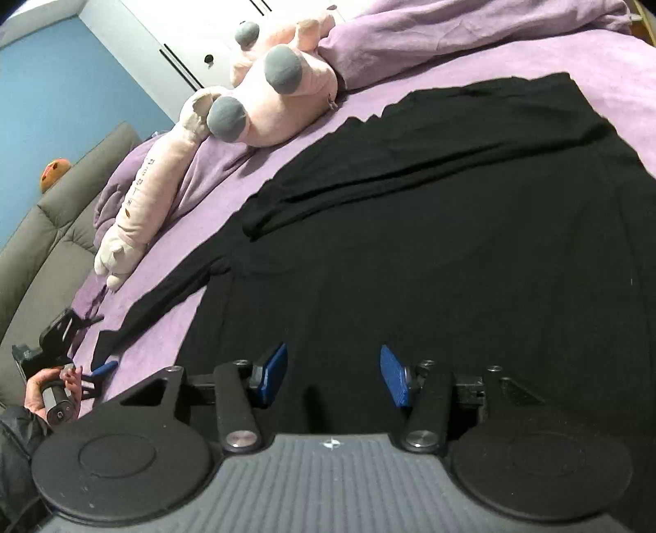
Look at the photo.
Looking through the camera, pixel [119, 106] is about 1645mm away.
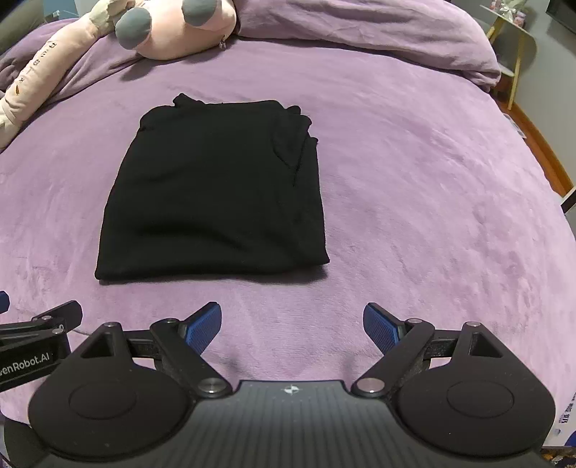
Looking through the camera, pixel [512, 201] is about 273mm away.
